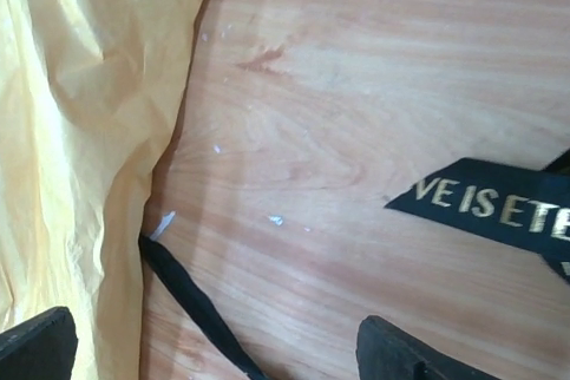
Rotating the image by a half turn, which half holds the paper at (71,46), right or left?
right

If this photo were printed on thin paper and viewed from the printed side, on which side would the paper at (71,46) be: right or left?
left

